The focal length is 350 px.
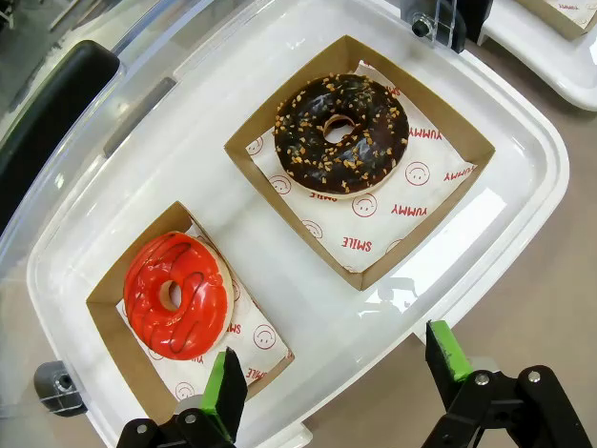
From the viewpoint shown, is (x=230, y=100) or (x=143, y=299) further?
(x=230, y=100)

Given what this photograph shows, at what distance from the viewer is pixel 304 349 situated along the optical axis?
0.23 meters

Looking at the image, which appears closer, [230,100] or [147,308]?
[147,308]

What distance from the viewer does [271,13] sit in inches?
10.83

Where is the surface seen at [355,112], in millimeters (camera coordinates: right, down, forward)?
(40, -78, 232)

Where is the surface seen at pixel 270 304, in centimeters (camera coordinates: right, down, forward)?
(-1.9, 5.6, 23.6)

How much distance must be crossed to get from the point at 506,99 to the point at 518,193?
0.07 metres

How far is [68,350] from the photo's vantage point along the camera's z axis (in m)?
0.23

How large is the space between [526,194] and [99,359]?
14.23 inches

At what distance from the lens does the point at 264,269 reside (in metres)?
0.24

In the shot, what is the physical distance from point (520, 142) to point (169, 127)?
0.929ft

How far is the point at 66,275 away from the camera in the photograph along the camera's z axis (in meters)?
0.26

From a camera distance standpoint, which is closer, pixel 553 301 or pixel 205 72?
pixel 553 301

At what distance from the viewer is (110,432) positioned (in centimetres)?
20.7

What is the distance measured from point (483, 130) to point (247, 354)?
9.56 inches

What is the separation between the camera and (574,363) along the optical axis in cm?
21.1

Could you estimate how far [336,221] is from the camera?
24.1 cm

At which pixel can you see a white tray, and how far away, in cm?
(512, 187), 22.5 cm

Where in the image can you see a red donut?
[175, 295]
